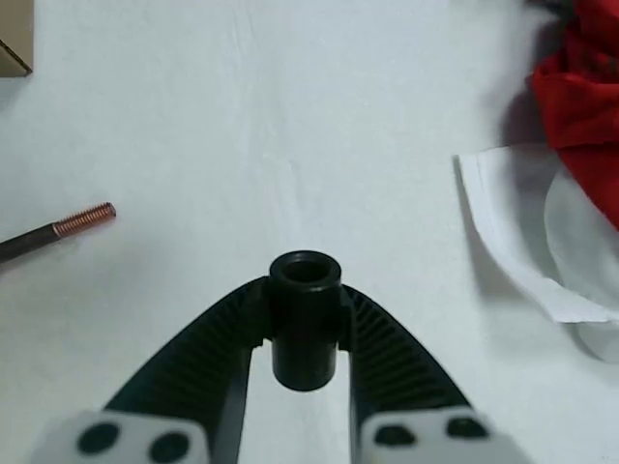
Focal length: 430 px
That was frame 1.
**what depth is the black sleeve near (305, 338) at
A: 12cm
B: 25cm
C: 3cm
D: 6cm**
A

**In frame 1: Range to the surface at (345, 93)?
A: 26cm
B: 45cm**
A

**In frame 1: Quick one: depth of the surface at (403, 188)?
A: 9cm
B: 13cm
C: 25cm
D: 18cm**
C

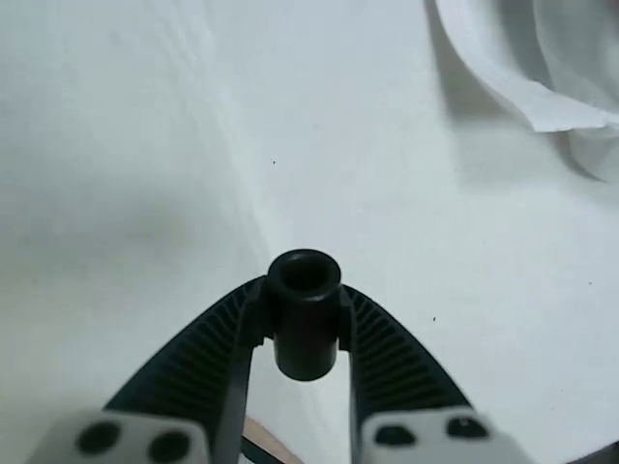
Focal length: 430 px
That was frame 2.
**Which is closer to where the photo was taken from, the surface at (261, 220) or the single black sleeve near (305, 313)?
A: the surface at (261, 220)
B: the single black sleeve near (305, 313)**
B

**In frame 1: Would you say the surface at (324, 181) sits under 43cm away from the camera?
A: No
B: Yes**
B

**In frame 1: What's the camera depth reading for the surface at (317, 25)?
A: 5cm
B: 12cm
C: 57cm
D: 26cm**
D

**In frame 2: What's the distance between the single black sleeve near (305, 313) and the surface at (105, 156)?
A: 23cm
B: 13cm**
B

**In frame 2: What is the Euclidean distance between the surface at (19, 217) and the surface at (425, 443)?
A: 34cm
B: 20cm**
B

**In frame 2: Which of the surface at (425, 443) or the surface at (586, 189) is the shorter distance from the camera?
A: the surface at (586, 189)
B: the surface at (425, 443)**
B

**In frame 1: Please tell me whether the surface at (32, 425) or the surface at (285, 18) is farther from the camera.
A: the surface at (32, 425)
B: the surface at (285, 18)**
B

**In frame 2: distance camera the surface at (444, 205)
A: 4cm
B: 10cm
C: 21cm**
C

